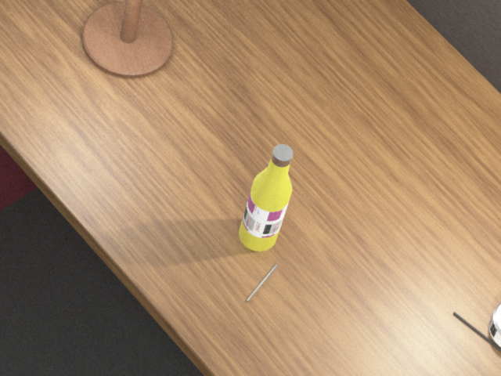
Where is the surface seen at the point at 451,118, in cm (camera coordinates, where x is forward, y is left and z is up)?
(339.8, -33.2, 11.5)

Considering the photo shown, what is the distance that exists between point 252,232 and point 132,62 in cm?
38.1

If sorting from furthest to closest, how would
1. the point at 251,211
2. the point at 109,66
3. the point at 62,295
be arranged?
the point at 62,295
the point at 109,66
the point at 251,211

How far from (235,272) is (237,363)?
6.19 inches

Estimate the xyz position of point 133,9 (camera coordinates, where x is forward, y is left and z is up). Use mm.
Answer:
(3286, 187, 285)

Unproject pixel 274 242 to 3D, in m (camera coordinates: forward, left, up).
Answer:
(3.199, -0.037, -0.085)

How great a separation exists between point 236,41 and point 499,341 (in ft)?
2.230

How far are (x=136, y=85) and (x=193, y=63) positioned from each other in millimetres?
109

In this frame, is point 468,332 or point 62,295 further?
point 62,295

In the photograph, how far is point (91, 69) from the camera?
333.6 cm

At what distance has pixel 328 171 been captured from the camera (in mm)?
3300

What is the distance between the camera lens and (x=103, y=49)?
10.971 feet

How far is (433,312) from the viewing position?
3.186m

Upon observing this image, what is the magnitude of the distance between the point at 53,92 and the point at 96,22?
6.01 inches

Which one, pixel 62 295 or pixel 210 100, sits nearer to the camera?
pixel 210 100

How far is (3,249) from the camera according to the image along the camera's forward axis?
4.155m

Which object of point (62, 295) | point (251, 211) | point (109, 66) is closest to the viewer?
point (251, 211)

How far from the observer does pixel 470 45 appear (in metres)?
3.444

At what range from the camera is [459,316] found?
10.453ft

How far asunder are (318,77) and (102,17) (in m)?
0.370

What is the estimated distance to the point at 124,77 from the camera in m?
3.337

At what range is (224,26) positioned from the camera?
3.428 m
